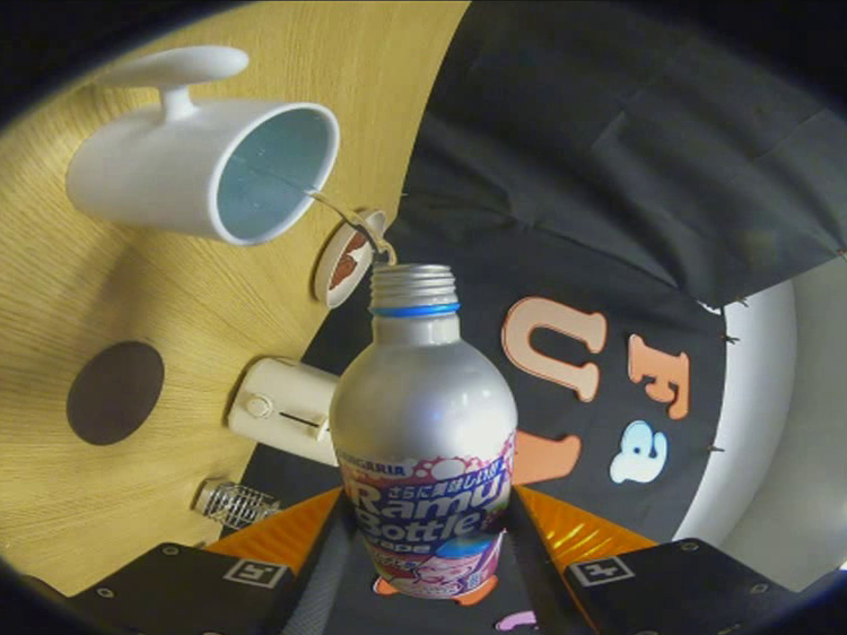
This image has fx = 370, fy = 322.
compared to the silver bottle, the white cup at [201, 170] is more to the left in this shot.
Toward the silver bottle, the white cup must move in the image in this vertical direction: down.
